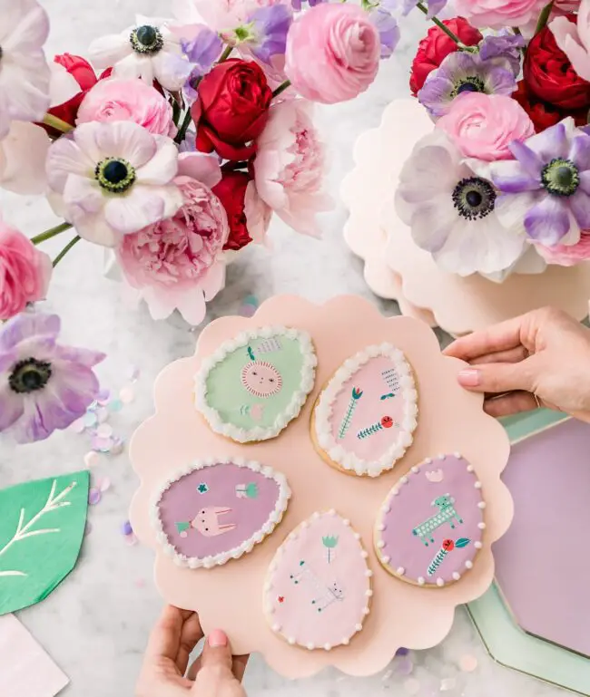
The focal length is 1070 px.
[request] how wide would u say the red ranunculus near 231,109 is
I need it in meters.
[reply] 0.056
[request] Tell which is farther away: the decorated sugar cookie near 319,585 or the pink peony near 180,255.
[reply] decorated sugar cookie
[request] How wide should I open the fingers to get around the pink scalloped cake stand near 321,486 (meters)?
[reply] 0.263
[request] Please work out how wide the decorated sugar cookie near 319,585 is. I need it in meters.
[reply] 0.074
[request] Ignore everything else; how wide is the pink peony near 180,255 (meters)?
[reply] 0.082
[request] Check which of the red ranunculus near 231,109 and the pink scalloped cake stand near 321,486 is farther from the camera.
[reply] pink scalloped cake stand
